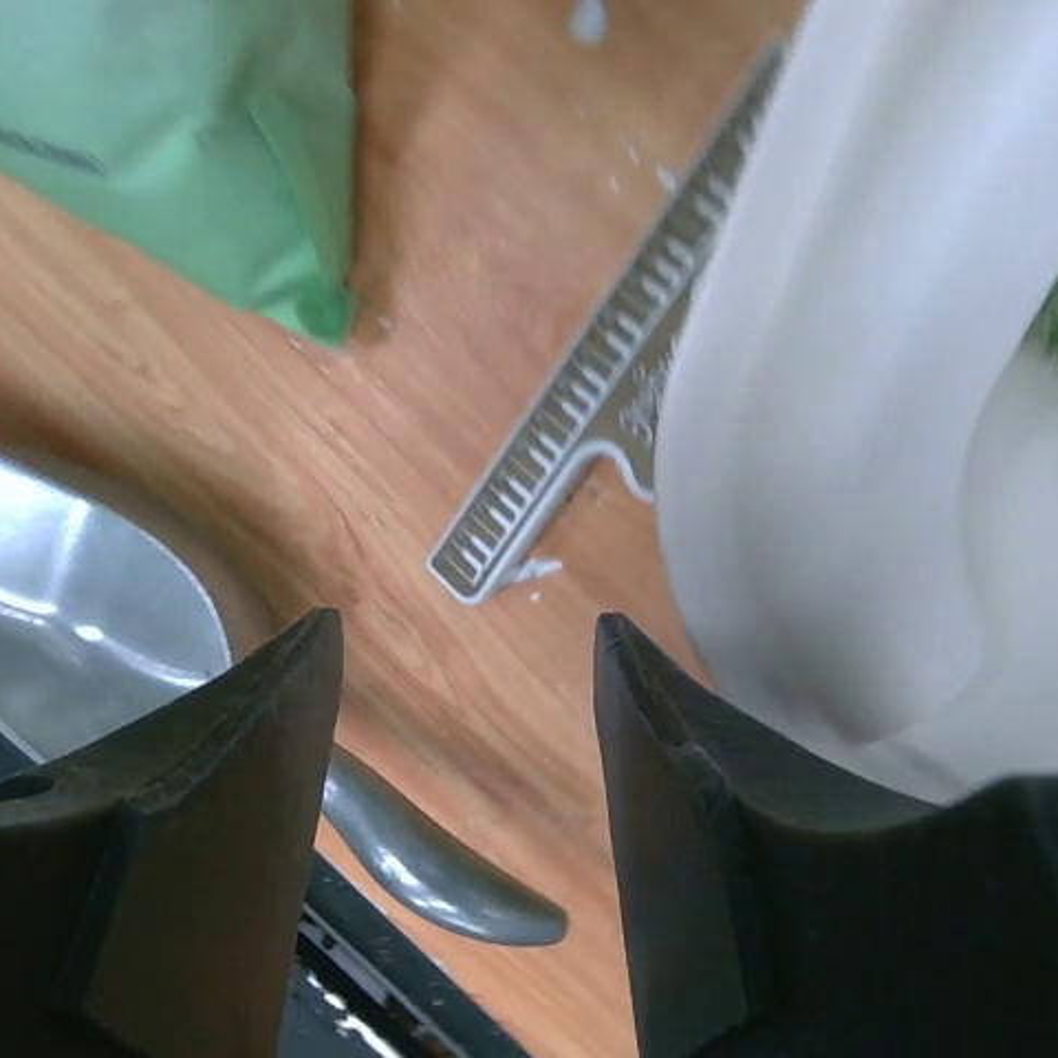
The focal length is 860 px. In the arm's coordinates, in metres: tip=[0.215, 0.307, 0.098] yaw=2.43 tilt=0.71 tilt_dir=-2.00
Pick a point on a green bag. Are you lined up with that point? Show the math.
Green bag: pixel (188, 122)
Going straight down, the gripper lands at: (550, 540)
Gap right in the image ≈ -0.062 m
Gap up in the image ≈ 0.093 m
Image right, in the arm's axes = (cos(yaw), sin(yaw)) = (cos(2.43), sin(2.43)) = (-0.757, 0.653)
Image up, in the arm's axes = (-sin(yaw), cos(yaw)) = (-0.653, -0.757)
Move = gap right × image right + gap up × image up = -0.062 × (-0.757, 0.653) + 0.093 × (-0.653, -0.757) = (-0.014, -0.111) m
Goal = tip + move = (0.215, 0.307) + (-0.014, -0.111) = (0.201, 0.196) m
Distance to move = √((-0.014)² + (-0.111)²) = 0.112 m
Lined up (within 0.02 m)? 0.112 ≥ 0.02, so no
